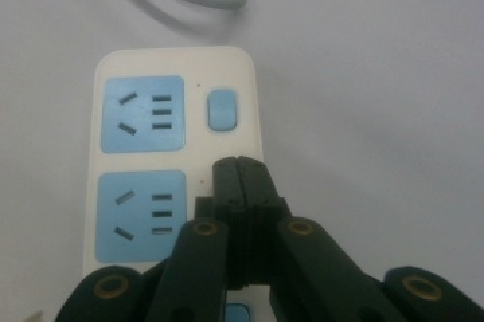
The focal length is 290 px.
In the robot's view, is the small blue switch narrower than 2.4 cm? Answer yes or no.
yes

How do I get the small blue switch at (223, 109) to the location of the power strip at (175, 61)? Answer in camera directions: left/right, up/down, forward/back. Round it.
left by 2 cm / up by 2 cm / forward by 1 cm

